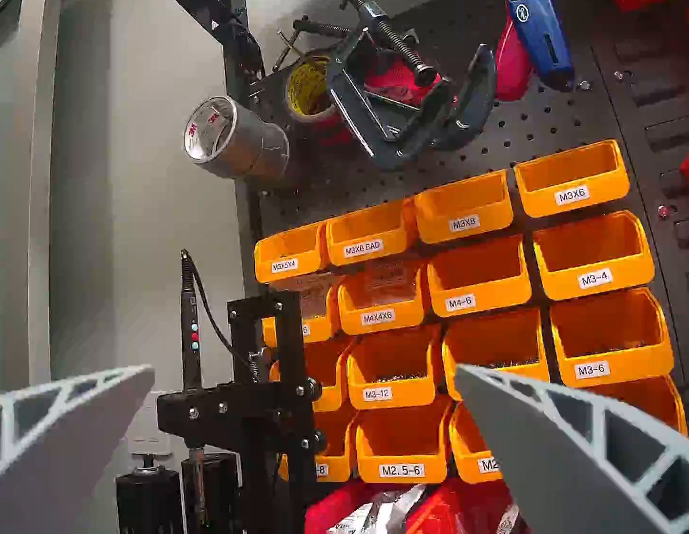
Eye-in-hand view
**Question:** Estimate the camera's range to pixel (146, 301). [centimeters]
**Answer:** 91.2 centimeters

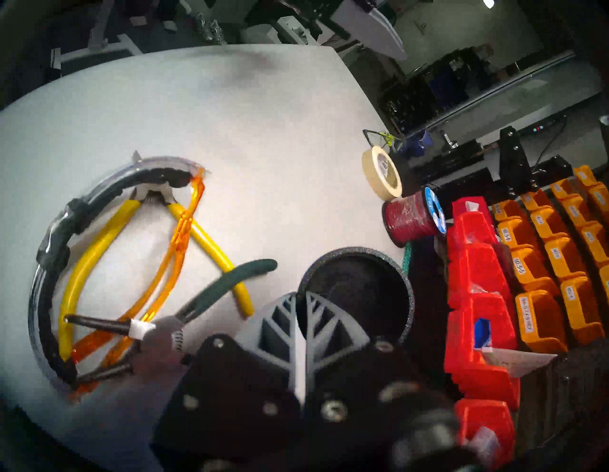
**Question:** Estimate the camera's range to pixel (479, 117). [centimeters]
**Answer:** 130.4 centimeters

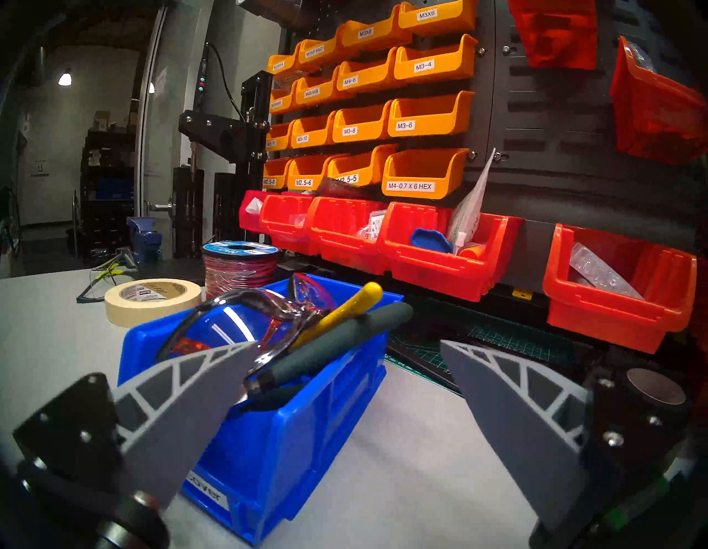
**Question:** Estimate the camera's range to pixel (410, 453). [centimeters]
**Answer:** 16.3 centimeters

